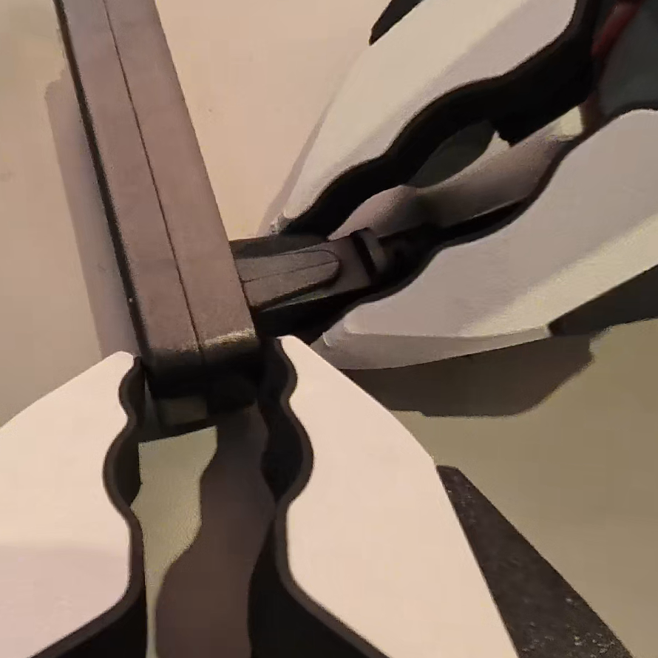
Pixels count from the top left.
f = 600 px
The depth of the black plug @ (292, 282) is 14 centimeters.
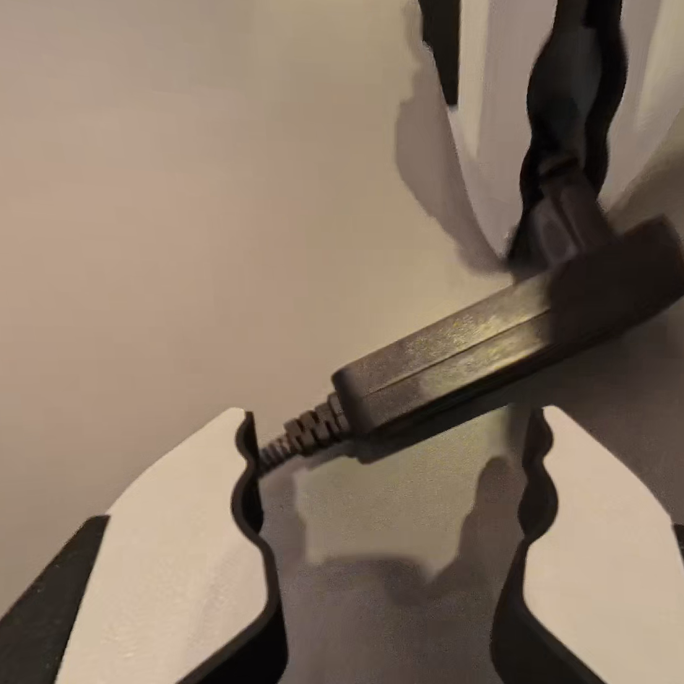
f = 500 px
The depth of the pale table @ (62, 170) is 24 centimeters.
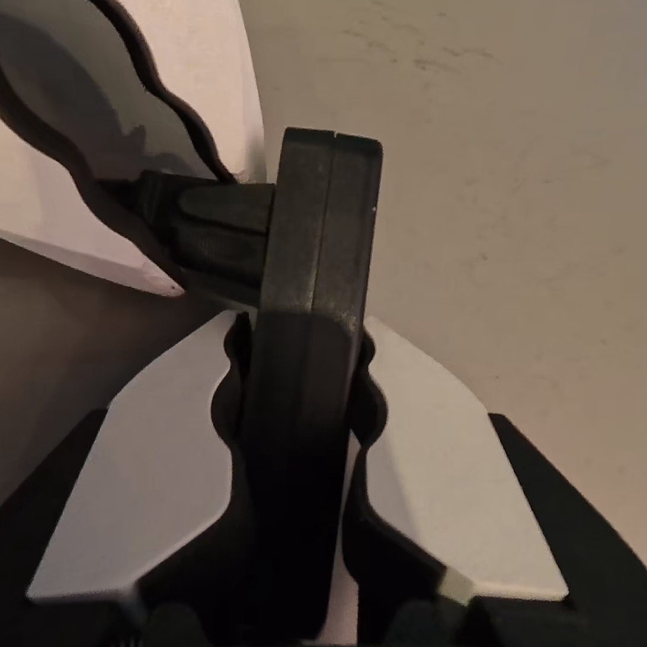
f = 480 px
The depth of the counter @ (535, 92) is 22 centimeters.
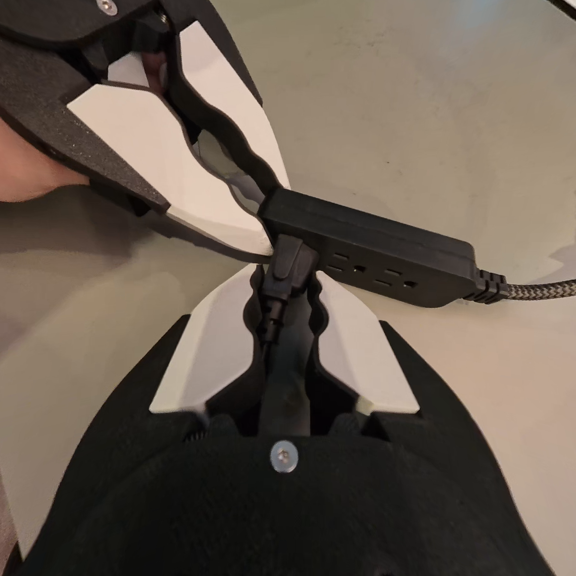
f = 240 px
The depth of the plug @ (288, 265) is 12 centimeters.
